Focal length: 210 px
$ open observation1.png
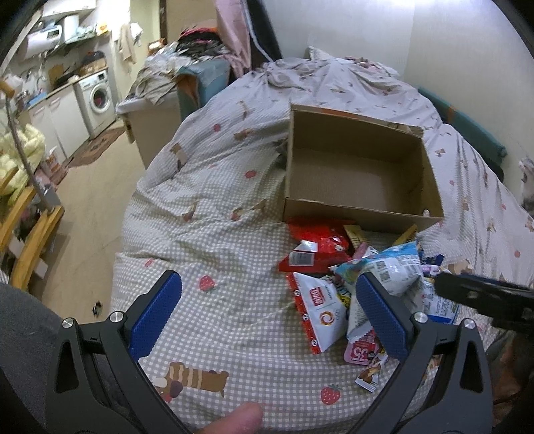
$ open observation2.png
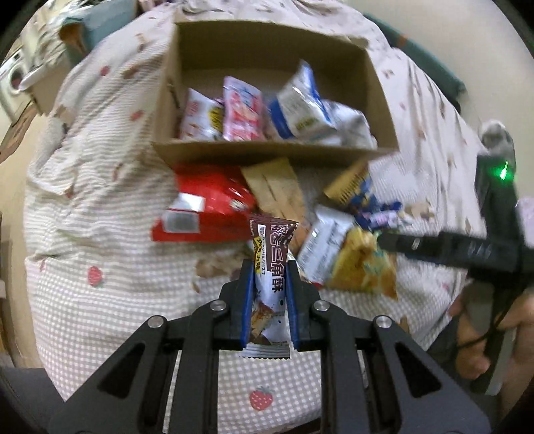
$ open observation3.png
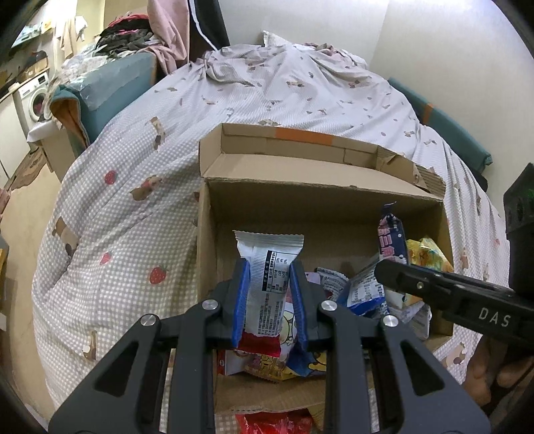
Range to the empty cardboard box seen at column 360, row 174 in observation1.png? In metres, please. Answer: around 0.395 metres
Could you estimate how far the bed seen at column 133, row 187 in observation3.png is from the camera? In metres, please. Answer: around 0.266 metres
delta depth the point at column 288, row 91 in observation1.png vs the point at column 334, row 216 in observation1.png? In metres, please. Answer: around 0.549 metres
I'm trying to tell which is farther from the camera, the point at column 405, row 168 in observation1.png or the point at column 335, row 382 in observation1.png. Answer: the point at column 405, row 168 in observation1.png
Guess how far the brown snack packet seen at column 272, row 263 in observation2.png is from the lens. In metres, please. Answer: around 0.106 metres
